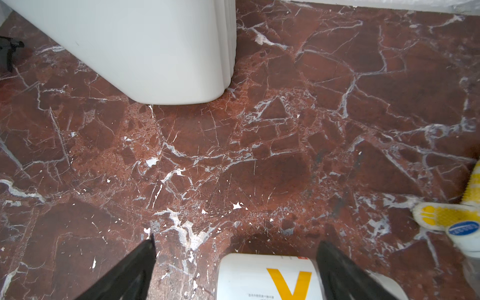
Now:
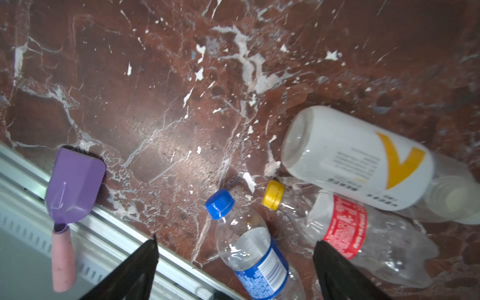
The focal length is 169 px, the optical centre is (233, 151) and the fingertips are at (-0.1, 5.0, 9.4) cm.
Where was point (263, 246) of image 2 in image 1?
out of view
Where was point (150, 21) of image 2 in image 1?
[111, 223]
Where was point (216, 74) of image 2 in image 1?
[160, 245]
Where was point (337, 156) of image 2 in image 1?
out of view
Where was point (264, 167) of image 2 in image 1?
out of view
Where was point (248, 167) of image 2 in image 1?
out of view
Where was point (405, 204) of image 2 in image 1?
out of view
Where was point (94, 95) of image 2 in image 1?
[62, 296]
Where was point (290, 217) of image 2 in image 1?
out of view
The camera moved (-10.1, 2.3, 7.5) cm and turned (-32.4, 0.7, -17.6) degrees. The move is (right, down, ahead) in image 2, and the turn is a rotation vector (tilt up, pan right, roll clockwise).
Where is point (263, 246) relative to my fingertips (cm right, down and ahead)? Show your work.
Same point in image 1: out of view, so can't triangulate
Estimated depth ≈ 17.8 cm
Right of the camera ≈ 3.1 cm
Down from the camera ≈ 9.4 cm
Offset = (right, down, depth) - fingertips = (3.1, 9.4, 17.8) - (-0.1, 5.0, 9.4) = (3.2, 4.4, 8.4) cm
Between the fingers? no
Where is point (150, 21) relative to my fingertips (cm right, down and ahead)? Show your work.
Same point in image 1: (111, 223)
Lens distortion: small, but non-square pixels can throw off triangulation
Estimated depth ≈ 18.3 cm
Right of the camera ≈ -9.0 cm
Down from the camera ≈ -13.1 cm
Offset = (right, down, depth) - fingertips = (-9.0, -13.1, 18.3) - (-0.1, 5.0, 9.4) = (-8.9, -18.1, 8.9) cm
Between the fingers? no
